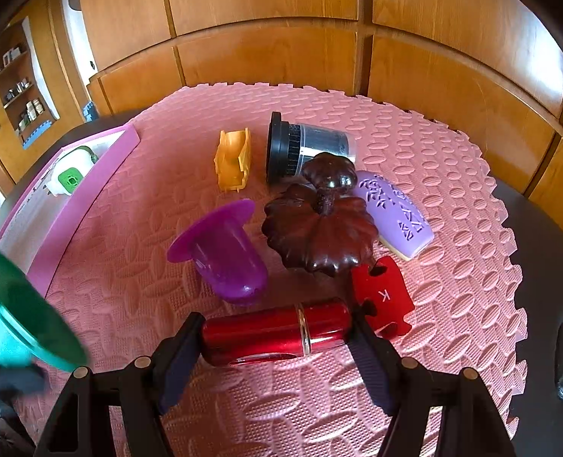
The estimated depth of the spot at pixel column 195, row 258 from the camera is 4 in.
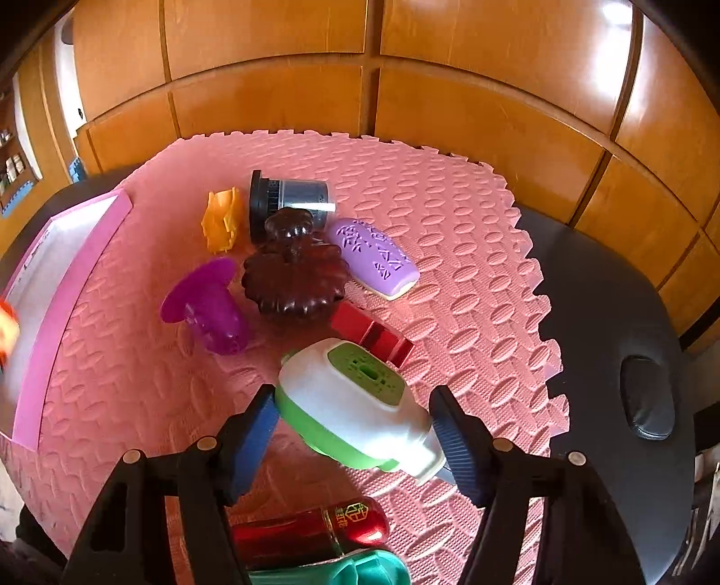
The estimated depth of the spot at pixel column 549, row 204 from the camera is 14 in.
